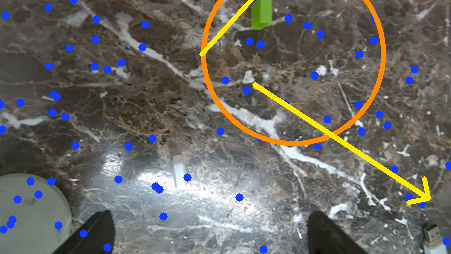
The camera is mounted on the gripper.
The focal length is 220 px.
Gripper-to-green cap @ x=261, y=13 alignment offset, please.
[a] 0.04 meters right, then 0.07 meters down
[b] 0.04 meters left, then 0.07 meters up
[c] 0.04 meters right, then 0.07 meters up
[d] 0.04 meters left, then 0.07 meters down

[c]

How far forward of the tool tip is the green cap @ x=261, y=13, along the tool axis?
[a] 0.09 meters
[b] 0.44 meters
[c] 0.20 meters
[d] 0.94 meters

[a]

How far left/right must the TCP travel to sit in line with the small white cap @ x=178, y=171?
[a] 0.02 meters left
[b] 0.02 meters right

[a]

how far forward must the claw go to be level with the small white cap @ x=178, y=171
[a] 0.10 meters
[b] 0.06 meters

[b]

